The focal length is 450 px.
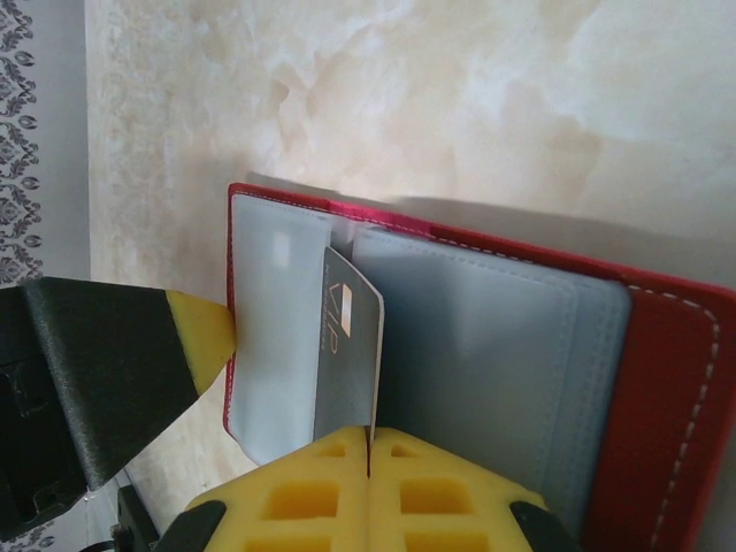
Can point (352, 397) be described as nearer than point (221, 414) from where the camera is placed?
Yes

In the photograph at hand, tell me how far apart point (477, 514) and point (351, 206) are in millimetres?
86

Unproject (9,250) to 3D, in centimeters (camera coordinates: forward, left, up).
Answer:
(45.9, 36.7, 3.2)

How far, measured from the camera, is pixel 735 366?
6.0cm

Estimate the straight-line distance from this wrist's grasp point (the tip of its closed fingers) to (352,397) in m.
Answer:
0.01

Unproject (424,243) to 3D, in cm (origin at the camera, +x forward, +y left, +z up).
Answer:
(9.8, -1.2, 0.8)

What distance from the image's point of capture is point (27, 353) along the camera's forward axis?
4.75 inches

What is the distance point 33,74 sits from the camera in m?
0.44

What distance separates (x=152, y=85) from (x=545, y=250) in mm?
266

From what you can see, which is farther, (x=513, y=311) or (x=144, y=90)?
(x=144, y=90)

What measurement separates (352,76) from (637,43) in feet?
0.24

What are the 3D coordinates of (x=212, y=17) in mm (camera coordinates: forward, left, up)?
(195, 68, 114)

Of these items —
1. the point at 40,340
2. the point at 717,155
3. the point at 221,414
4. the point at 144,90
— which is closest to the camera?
the point at 717,155

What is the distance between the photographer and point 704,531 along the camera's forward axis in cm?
6.7

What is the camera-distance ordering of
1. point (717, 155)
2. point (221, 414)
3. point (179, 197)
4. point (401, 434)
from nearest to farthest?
1. point (717, 155)
2. point (401, 434)
3. point (221, 414)
4. point (179, 197)

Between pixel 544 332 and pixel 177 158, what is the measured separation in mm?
219

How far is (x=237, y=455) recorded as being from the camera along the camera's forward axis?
198 millimetres

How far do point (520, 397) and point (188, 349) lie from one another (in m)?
0.10

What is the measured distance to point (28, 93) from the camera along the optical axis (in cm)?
44.3

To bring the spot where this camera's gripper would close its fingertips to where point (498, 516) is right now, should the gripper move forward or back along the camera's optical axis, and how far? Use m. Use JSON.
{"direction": "back", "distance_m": 0.034}

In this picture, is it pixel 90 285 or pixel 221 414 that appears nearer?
pixel 90 285

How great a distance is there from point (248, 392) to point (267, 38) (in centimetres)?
12.8

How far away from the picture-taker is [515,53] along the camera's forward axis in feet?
0.29

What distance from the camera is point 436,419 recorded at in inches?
3.83

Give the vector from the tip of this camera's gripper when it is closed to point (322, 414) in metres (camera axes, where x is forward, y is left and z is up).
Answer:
(0.035, 0.014, -0.003)

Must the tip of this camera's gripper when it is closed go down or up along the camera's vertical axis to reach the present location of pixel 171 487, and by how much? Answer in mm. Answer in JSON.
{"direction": "down", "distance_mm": 92}

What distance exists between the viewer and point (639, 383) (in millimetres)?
68
